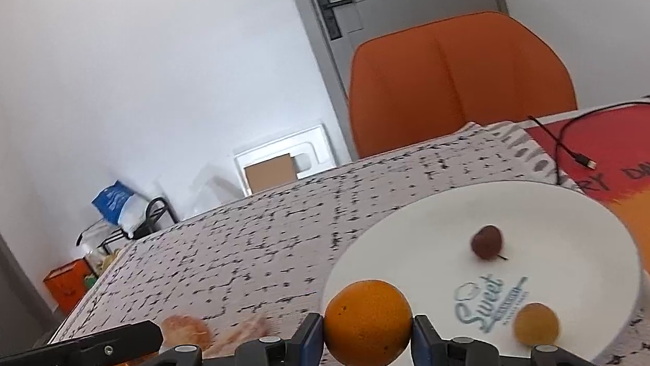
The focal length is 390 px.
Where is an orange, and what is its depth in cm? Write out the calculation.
Position in the image: (368, 317)
Opposite edges: (323, 325), (410, 325)
Apparent span = 410 - 323 = 87 px
True span ~ 2.8 cm
Depth = focal length * true span / apparent span = 390 * 2.8 / 87 = 12.6 cm
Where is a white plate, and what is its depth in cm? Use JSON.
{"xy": [573, 258], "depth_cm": 23.9}
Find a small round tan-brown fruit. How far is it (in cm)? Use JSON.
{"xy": [536, 321], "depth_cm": 19.5}
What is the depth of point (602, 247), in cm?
21.9
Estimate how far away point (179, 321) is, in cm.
31.2
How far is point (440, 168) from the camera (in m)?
0.443
